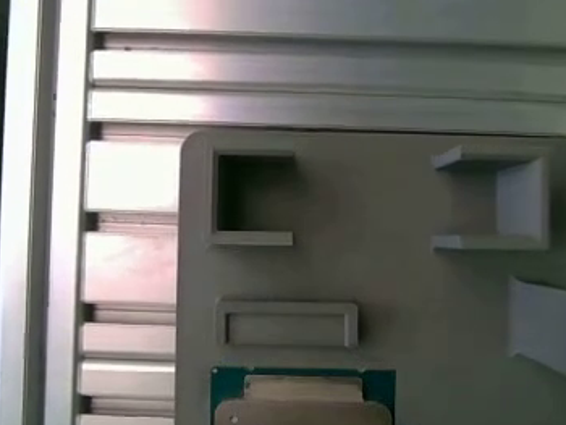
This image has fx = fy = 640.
Input: What depth does the camera see the grey fixture located at (447, 285) at?
Output: roughly 275 mm
Input: Compute the depth of point (285, 20) in camera coordinates.
Output: roughly 282 mm
Input: Give the depth of point (324, 23) relative to the camera.
Output: roughly 283 mm
Input: How much farther into the scene does point (545, 49) lie than point (363, 385)?
Output: roughly 123 mm
